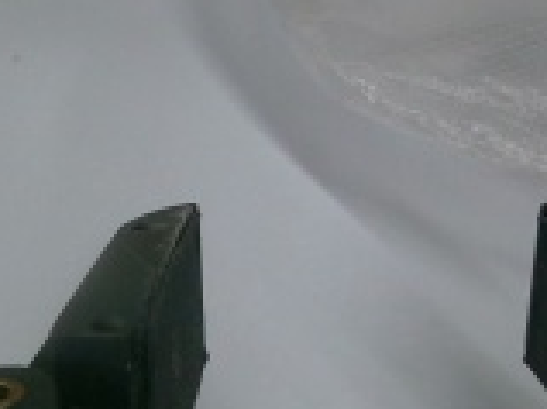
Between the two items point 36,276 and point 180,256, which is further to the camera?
point 36,276

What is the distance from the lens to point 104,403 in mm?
71

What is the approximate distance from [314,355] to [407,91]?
0.068 meters

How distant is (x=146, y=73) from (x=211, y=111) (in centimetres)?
2.8

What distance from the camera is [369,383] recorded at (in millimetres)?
145

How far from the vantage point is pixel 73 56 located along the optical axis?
0.747 feet

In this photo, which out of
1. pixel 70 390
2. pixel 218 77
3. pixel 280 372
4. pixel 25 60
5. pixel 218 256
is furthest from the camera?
pixel 25 60

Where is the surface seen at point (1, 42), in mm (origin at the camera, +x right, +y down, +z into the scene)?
(-85, -50, 244)

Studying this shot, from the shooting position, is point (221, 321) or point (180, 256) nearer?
point (180, 256)

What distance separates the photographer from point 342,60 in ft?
0.625

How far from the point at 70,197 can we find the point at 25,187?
0.016 meters

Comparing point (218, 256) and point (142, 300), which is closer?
point (142, 300)

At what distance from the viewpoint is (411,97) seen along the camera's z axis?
0.581ft

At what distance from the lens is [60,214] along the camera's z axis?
0.646ft

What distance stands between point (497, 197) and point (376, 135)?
33 mm

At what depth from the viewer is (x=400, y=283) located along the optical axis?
0.504 feet

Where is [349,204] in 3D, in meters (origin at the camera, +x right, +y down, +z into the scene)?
(0.017, 0.000, 0.168)

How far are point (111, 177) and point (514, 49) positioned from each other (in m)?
0.105

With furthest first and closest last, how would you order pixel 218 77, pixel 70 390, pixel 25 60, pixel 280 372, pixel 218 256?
pixel 25 60
pixel 218 77
pixel 218 256
pixel 280 372
pixel 70 390

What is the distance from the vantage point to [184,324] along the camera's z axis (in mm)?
92

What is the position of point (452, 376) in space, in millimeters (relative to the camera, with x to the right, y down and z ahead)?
(34, 33, 140)

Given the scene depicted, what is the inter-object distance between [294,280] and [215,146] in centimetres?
4.6

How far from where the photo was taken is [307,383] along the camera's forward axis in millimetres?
149
